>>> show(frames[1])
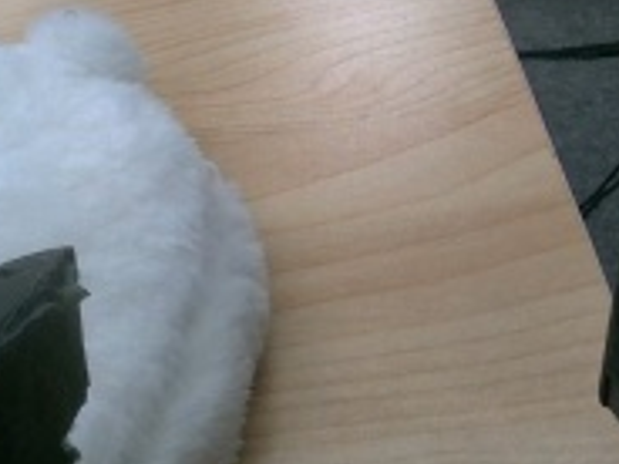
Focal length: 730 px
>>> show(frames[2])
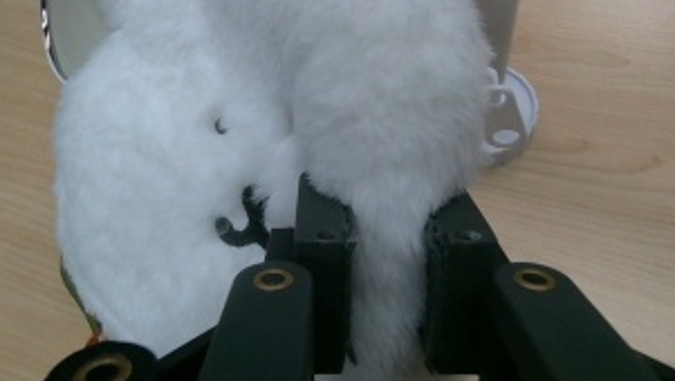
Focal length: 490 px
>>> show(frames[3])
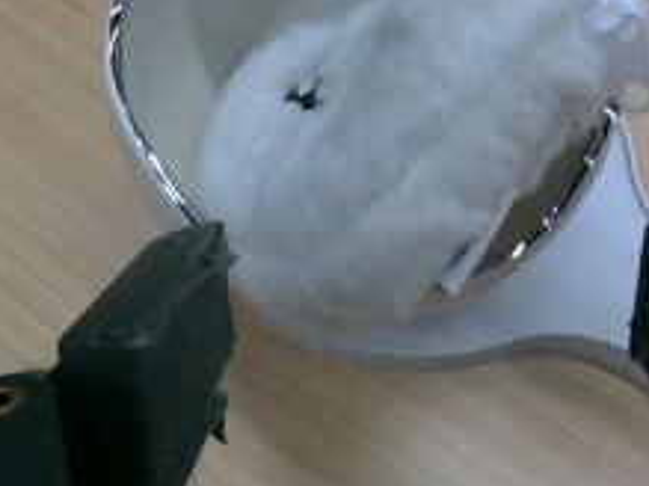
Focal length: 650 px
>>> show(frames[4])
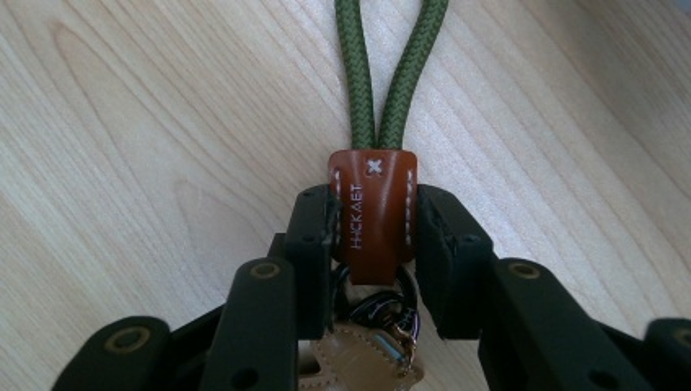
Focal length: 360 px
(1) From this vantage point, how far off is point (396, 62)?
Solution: Its depth is about 10.4 cm.
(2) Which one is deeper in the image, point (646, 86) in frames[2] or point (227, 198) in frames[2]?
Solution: That's point (646, 86) in frames[2].
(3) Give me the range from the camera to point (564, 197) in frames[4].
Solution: Estimated at 10.9 cm.
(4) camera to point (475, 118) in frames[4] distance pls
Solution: Depth: 10.7 cm.
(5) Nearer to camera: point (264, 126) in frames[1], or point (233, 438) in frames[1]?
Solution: The nearer one is point (233, 438) in frames[1].
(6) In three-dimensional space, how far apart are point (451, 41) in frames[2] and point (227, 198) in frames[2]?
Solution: Estimated: 5.7 cm.
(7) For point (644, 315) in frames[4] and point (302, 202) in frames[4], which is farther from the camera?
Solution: Point (644, 315) in frames[4] is farther.
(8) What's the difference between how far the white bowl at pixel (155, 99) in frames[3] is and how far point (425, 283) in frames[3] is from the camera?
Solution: About 6.9 cm further away.
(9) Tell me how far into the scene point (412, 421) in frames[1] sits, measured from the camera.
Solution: I'd say 13.7 cm.
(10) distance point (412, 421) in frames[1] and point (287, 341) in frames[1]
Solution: Best guess: 3.0 cm.
